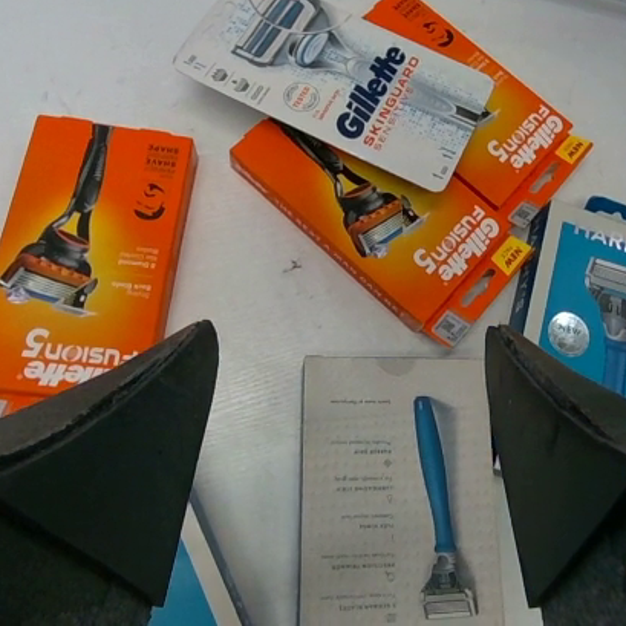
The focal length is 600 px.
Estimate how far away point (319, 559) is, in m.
0.321
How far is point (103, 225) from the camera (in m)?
0.370
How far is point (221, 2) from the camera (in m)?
0.419
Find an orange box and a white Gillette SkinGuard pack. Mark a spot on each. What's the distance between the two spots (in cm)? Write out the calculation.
Orange box: pixel (78, 288), depth: about 35.6 cm
White Gillette SkinGuard pack: pixel (395, 104), depth: about 40.6 cm
Difference in the image plane: about 22.6 cm
Depth difference = 40.6 - 35.6 = 5.0 cm
Straight-line distance = sqrt(difference in the image plane^2 + depth difference^2) = sqrt(22.6^2 + 5.0^2) = 23.1 cm
